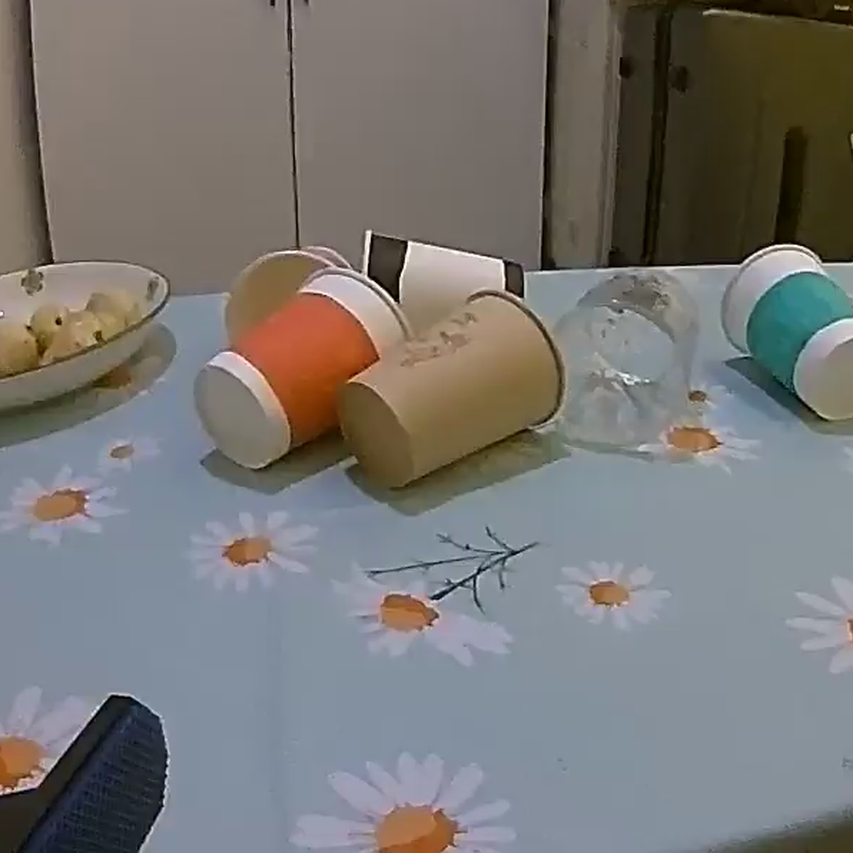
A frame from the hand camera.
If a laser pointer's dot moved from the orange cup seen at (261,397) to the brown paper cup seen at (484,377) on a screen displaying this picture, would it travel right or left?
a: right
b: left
a
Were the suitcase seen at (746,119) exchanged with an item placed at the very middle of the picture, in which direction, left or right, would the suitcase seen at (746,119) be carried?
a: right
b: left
b
